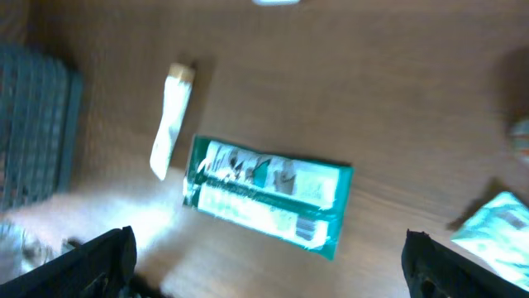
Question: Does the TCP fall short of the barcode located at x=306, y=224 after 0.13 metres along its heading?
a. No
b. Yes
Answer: b. Yes

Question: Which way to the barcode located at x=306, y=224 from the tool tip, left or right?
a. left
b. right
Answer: b. right

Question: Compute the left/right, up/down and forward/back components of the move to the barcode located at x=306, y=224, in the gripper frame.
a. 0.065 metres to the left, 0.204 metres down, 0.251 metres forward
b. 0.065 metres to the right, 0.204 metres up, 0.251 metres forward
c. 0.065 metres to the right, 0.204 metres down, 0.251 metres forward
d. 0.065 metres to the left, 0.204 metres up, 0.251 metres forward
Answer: c. 0.065 metres to the right, 0.204 metres down, 0.251 metres forward

